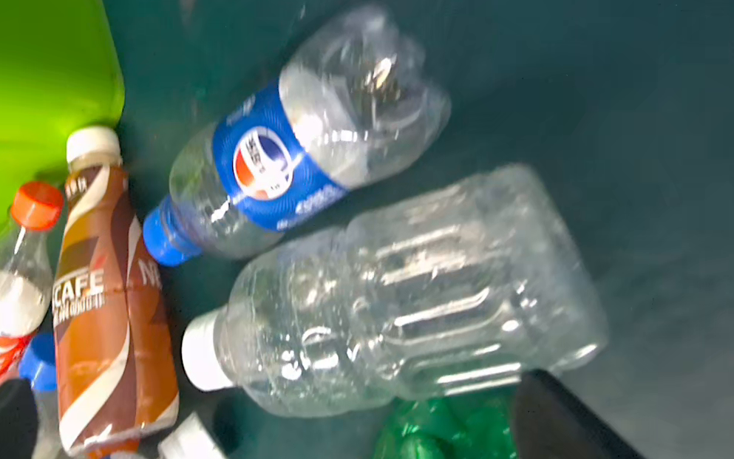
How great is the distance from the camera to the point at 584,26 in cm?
20.2

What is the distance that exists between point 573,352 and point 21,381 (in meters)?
0.144

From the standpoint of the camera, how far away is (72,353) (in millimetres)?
238

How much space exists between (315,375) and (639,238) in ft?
0.398

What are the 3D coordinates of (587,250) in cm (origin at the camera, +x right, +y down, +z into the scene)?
(7.7, 0.4, 20.9)

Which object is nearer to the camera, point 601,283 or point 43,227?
point 601,283

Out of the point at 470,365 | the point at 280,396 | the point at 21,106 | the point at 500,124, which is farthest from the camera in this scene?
the point at 21,106

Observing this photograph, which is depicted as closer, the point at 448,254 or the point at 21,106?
the point at 448,254

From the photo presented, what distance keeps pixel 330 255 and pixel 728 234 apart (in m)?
0.128

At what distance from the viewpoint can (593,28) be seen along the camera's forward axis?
0.201 m

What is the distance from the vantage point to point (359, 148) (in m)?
0.185

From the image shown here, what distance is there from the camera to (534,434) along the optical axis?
10.5cm

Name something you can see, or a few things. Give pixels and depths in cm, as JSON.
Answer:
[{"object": "blue cap", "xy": [171, 236], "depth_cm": 23.5}, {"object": "white cap", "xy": [206, 352], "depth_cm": 22.1}]

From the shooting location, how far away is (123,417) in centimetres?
23.3

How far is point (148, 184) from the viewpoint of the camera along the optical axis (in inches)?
11.58

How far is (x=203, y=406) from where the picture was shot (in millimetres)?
283

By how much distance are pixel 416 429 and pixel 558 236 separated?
8.2 cm

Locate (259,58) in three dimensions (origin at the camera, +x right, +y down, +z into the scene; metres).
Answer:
(-0.058, -0.087, 0.258)
